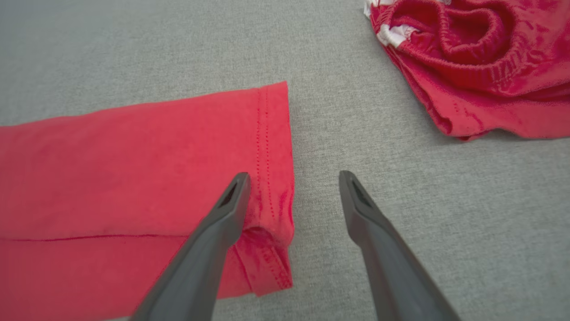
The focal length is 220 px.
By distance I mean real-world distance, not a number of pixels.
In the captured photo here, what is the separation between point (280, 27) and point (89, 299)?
0.242 meters

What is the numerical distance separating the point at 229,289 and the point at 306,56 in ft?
0.576

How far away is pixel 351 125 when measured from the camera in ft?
0.505

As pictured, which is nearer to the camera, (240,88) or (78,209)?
(78,209)

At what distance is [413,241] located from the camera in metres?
0.123

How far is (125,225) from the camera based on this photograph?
4.59 inches

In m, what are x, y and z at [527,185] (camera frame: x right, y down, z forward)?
(0.152, 0.016, 0.133)

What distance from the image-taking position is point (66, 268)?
124 mm

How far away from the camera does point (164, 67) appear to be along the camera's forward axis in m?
0.188

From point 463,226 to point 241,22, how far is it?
9.50 inches

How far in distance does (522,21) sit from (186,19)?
0.886 ft

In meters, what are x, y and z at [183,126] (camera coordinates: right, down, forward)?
(-0.061, -0.020, 0.135)

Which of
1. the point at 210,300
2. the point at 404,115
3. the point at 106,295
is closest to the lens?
the point at 210,300

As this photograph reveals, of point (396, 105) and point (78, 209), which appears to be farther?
point (396, 105)

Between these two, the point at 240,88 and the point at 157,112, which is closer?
the point at 157,112

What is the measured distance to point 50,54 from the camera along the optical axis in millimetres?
216

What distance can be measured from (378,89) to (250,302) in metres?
0.164

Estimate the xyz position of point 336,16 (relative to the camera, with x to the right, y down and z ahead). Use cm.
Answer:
(4.9, -13.7, 21.0)

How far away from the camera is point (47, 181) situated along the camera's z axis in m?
0.130

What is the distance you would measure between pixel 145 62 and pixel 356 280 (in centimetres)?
23.2

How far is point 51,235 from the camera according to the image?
4.81 inches

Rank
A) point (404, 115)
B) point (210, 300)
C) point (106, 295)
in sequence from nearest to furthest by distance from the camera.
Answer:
point (210, 300)
point (106, 295)
point (404, 115)

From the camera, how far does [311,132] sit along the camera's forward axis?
0.153 meters
